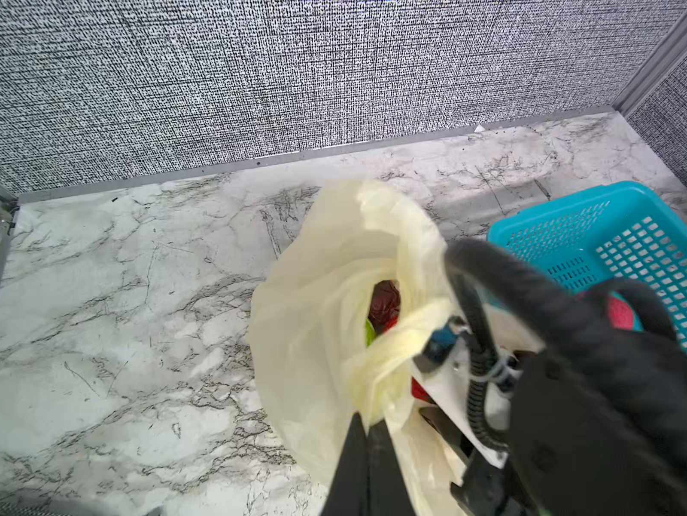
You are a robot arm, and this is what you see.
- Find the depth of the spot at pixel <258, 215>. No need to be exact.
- Roughly 17 in
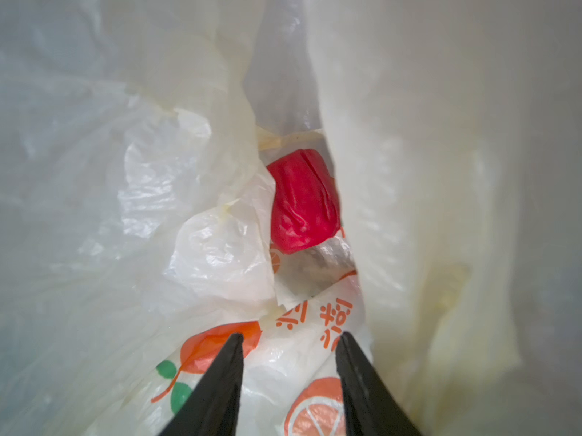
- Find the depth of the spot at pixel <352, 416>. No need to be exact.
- Roughly 3 in
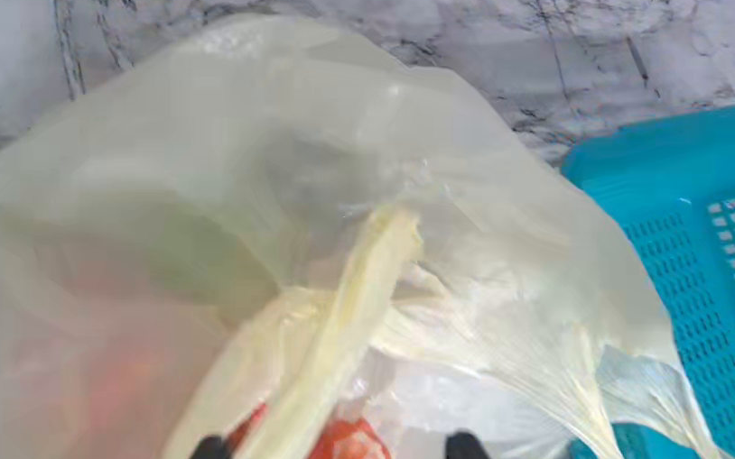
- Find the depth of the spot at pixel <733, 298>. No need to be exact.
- Roughly 20 in
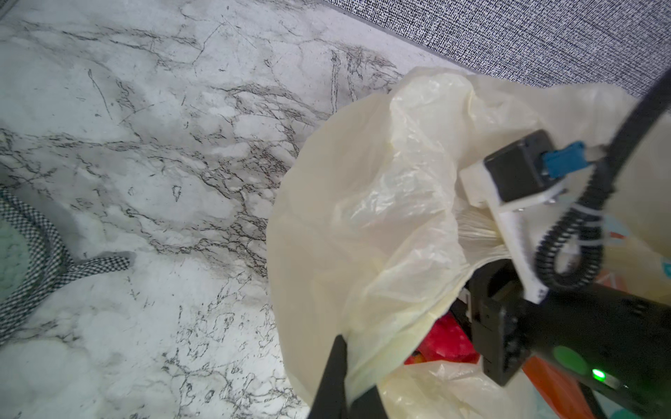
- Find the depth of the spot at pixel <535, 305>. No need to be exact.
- Roughly 5 in
